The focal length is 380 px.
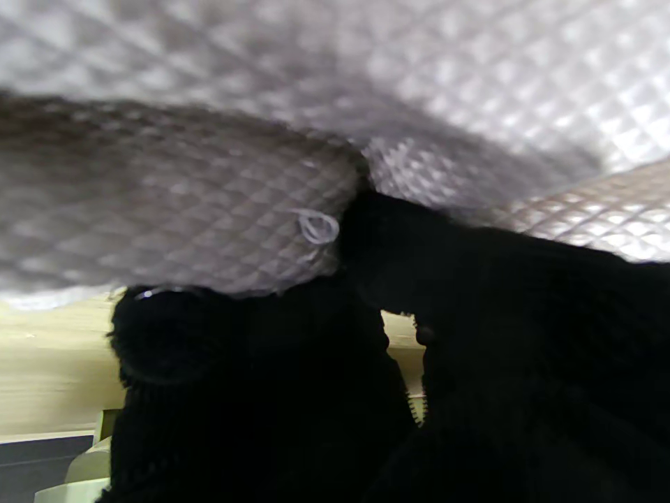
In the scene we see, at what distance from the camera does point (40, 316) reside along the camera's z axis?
13.6cm

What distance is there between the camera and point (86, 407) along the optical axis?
0.914 ft

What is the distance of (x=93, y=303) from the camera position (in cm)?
13.1

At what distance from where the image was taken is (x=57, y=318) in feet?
0.455

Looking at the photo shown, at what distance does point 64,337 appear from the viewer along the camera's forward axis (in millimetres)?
154
